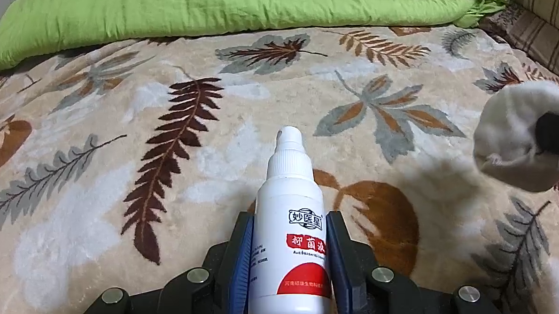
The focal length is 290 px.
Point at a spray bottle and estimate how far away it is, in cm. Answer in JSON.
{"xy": [290, 232], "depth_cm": 9.7}
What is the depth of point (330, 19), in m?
0.472
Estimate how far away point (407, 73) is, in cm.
35.7
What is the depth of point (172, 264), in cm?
14.6
